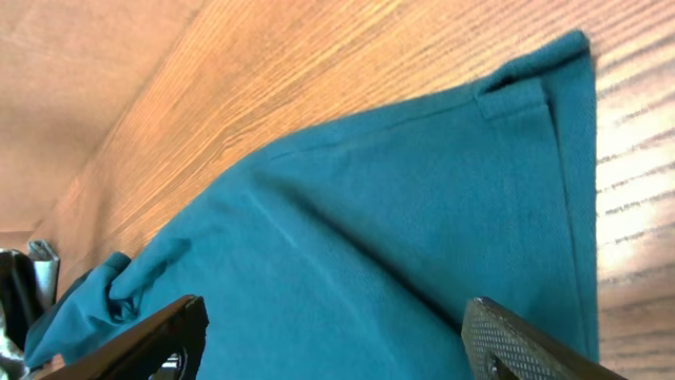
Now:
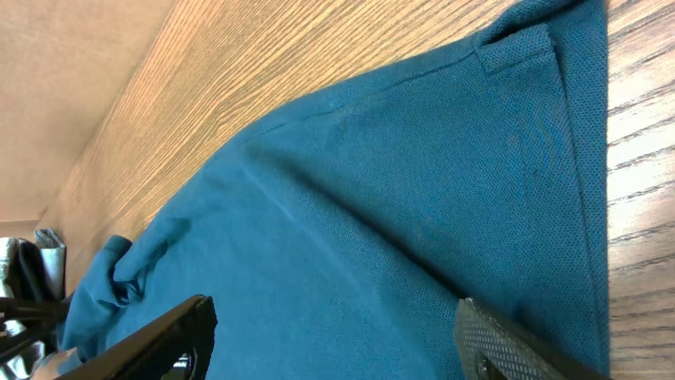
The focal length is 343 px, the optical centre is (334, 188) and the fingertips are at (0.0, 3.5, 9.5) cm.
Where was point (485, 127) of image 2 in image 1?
[483, 169]
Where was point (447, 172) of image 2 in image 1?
[446, 209]
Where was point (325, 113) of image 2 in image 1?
[330, 145]
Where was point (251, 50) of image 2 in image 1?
[259, 79]
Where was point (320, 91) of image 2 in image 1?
[325, 123]
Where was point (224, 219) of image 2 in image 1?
[225, 241]
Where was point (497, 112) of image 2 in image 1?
[494, 155]
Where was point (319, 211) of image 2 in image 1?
[321, 239]
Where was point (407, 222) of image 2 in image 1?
[407, 254]
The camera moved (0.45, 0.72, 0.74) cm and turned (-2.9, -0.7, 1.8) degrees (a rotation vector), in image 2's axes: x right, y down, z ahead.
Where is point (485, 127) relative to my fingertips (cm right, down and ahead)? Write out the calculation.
In image 1: (483, 169)
Lens distortion: small
With the camera's turn undone = (483, 169) rotated by (2.9, 0.7, -1.8) degrees = (488, 147)
Disparity in y = 147 - 127 = 20 px
Pixels from centre = 147 - 188 = -41 px
Depth = (focal length × move down - pixels from centre × move ahead) / disparity = (343 × 0.72 - (-41) × 0.74) / 20 = (246.96 - (-30.34)) / 20 = 277.3 / 20 = 13.9 cm
Right of the camera = (x - centre x) × depth / focal length = (485 - 334) × 13.9 / 343 = 6.1 cm
Down from the camera = (y - centre y) × depth / focal length = (127 - 188) × 13.9 / 343 = -2.5 cm
From the fingertips = (right, down, depth) - fingertips = (6.1, -2.5, 13.9) - (0.0, 3.5, 9.5) = (6.1, -6.0, 4.4) cm
If I closed now, would that point be between the fingertips? no
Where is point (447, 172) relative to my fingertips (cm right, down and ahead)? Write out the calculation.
In image 1: (446, 209)
Lens distortion: small
With the camera's turn undone = (446, 209) rotated by (2.9, 0.7, -1.8) degrees = (451, 188)
Disparity in y = 188 - 172 = 16 px
Pixels from centre = 188 - 188 = 0 px
Depth = (focal length × move down - pixels from centre × move ahead) / disparity = (343 × 0.72 - 0 × 0.74) / 16 = (246.96 - 0) / 16 = 246.96 / 16 = 15.4 cm
Right of the camera = (x - centre x) × depth / focal length = (447 - 334) × 15.4 / 343 = 5.1 cm
Down from the camera = (y - centre y) × depth / focal length = (172 - 188) × 15.4 / 343 = -0.7 cm
From the fingertips = (right, down, depth) - fingertips = (5.1, -0.7, 15.4) - (0.0, 3.5, 9.5) = (5.1, -4.2, 5.9) cm
If I closed now, would that point be between the fingertips? no
